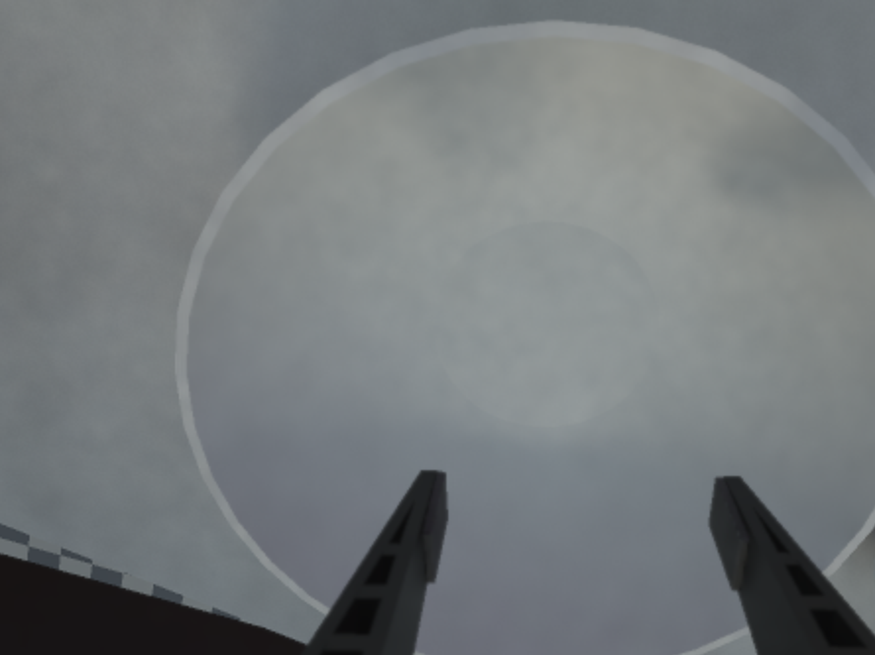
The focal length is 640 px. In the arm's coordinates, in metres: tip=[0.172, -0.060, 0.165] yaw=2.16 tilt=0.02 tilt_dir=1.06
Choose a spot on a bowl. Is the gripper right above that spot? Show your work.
Bowl: at (553, 339)
Going straight down, the gripper lands at: (564, 345)
Error right in the picture ≈ -0.004 m
Error up in the picture ≈ 0.003 m
Picture right, in the arm's axes = (cos(yaw), sin(yaw)) = (cos(2.16), sin(2.16)) = (-0.556, 0.831)
Picture up, in the arm's axes = (-sin(yaw), cos(yaw)) = (-0.831, -0.556)
Move = error right × picture right + error up × picture up = -0.004 × (-0.556, 0.831) + 0.003 × (-0.831, -0.556) = (0.000, -0.005) m
Goal = tip + move = (0.172, -0.060) + (0.000, -0.005) = (0.172, -0.065) m
Length of the move = √(0.000² + (-0.005)²) = 0.005 m
Lined up (within 0.02 m)? 0.005 < 0.02, so yes
